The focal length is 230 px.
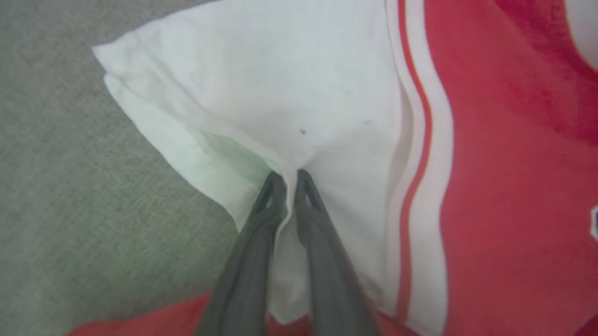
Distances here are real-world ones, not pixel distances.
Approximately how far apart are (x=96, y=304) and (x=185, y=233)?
0.134ft

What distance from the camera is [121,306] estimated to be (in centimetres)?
7.8

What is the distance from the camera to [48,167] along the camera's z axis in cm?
7.6

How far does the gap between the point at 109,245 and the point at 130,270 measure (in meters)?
0.01

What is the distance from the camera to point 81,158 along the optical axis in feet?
0.26

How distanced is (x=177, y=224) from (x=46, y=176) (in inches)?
1.92

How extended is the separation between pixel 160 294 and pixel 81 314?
1.21 inches

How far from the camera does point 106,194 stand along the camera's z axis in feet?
0.26

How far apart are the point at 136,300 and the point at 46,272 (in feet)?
0.11

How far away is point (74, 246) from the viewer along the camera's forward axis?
0.251ft

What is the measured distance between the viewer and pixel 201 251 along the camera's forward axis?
0.263 ft

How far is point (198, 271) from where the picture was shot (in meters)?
0.08

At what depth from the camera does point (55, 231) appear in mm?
76

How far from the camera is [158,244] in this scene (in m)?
0.08

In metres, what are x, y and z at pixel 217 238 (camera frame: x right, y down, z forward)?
(-0.029, 0.028, 0.082)

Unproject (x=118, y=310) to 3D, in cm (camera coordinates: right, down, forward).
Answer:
(-6.4, 5.3, 7.7)

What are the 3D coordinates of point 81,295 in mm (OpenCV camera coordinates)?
(-77, 48, 77)
